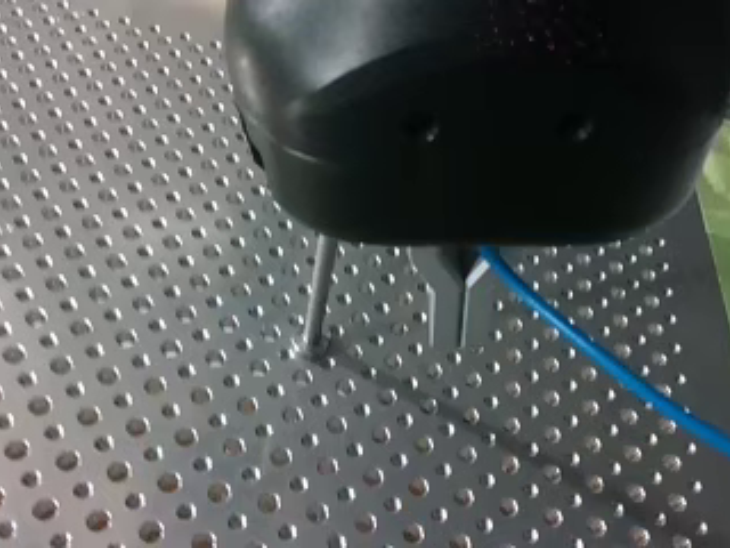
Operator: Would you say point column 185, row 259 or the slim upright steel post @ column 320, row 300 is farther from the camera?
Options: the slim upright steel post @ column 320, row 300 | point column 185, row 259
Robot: point column 185, row 259
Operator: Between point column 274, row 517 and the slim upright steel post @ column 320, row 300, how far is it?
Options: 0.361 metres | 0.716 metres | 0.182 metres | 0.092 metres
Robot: 0.092 metres
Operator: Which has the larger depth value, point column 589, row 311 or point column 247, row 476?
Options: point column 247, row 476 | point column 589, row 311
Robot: point column 589, row 311
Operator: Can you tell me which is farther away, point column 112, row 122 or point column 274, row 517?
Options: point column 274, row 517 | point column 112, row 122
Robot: point column 112, row 122
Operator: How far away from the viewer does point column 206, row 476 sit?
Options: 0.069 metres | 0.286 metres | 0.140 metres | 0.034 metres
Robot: 0.286 metres
